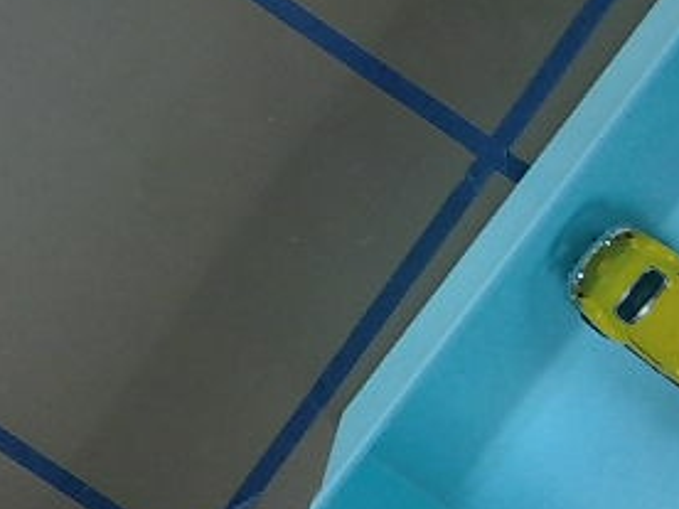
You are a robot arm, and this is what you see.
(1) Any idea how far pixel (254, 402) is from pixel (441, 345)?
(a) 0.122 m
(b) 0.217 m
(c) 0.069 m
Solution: a
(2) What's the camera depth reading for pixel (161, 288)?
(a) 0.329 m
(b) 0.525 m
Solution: b
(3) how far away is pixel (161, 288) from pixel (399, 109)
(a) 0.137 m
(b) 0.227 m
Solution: a
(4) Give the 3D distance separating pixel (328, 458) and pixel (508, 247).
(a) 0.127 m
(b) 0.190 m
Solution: a
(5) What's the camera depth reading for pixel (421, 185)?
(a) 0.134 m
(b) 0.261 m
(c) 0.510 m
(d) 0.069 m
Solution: c
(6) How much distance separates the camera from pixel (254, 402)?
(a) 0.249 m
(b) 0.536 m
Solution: b
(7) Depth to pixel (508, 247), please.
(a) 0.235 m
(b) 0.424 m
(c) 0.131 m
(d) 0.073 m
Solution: b
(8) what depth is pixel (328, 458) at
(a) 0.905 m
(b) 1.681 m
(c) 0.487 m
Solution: c
